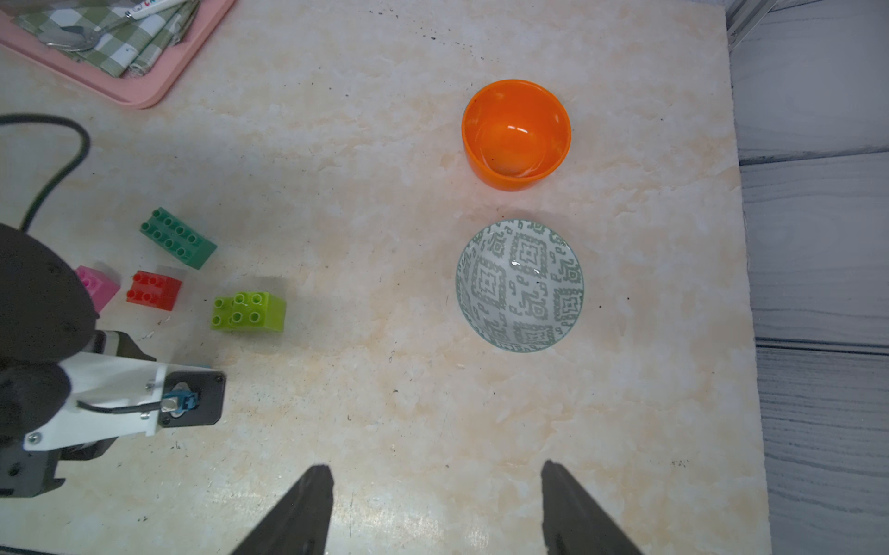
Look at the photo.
- Please say whether the patterned bowl near (520,276) is too wide for gripper fingers that open to 0.07 m.
Options: Yes | No
- Yes
- Quick one: in the image, is the orange bowl near (516,126) down or up from the patterned bowl near (520,276)?
Options: down | up
- up
